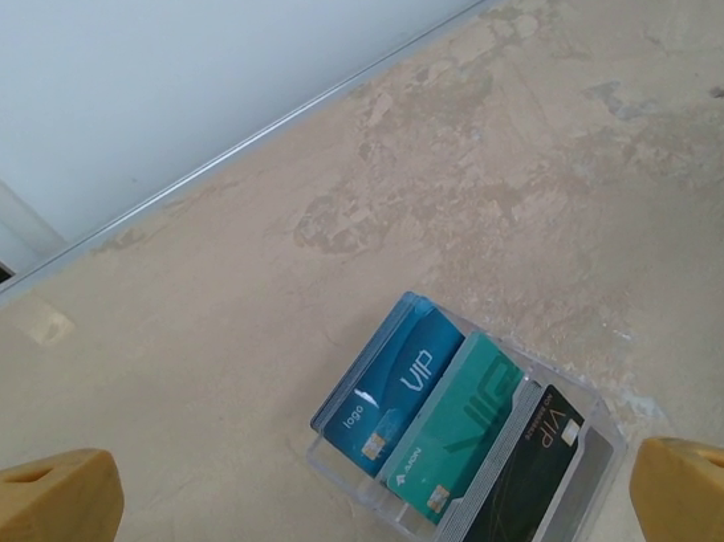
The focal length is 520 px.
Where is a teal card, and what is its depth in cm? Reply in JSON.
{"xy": [458, 426], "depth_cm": 24.4}
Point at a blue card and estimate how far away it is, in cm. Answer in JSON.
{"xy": [399, 379], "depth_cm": 25.4}
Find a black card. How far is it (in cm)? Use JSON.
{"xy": [525, 485], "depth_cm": 22.8}
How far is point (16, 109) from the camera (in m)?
0.476
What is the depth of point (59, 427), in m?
0.369
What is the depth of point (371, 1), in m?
0.595
